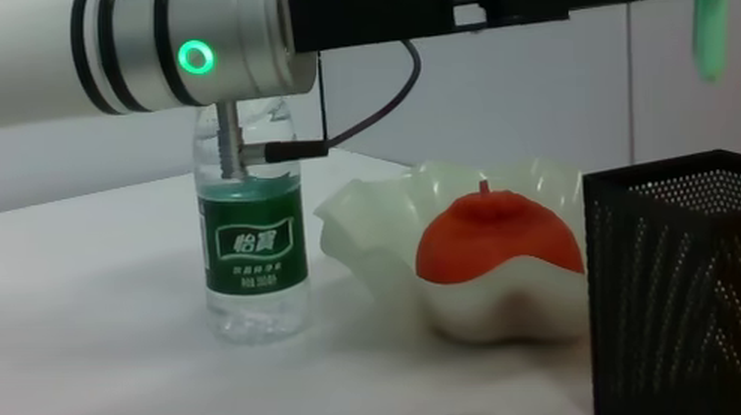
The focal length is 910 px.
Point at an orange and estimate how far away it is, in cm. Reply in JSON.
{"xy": [498, 238], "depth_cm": 47.8}
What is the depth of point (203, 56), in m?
0.37
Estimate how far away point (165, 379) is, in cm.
47.5
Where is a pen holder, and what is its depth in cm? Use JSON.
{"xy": [686, 297], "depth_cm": 33.1}
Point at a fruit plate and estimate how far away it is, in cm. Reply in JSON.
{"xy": [378, 213], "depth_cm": 59.4}
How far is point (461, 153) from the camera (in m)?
0.82
